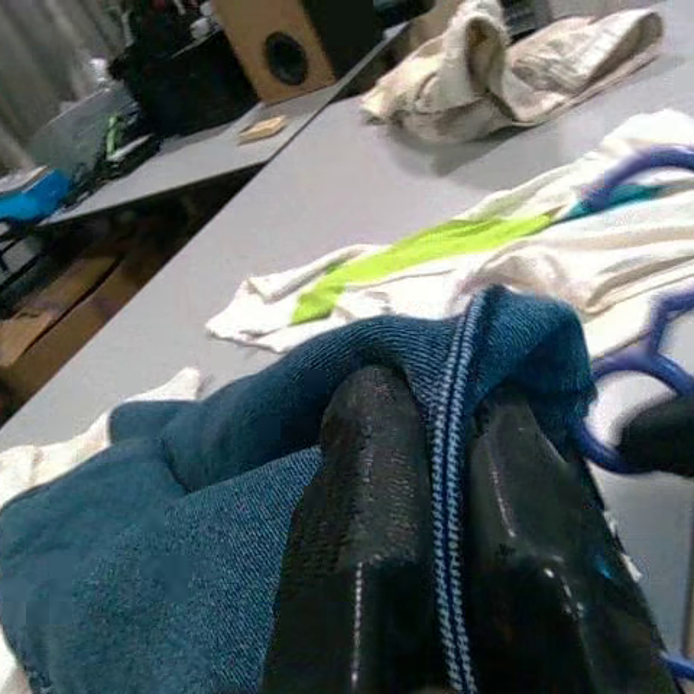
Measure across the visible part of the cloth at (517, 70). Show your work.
Actual size ≈ 30.4 cm
Edge pixels: (393, 70), (635, 70)
Size in pixels = 635 - 393 = 242 px
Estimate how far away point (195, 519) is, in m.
0.105
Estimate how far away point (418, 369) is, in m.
0.080
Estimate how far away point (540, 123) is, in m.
0.671
